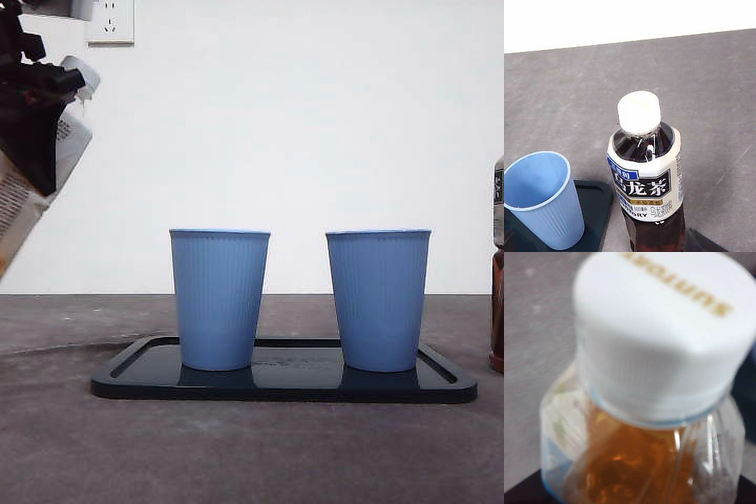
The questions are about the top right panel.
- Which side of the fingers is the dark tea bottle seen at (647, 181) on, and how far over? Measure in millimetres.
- 37 mm right
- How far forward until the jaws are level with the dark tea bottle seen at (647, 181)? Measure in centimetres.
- 11.6 cm
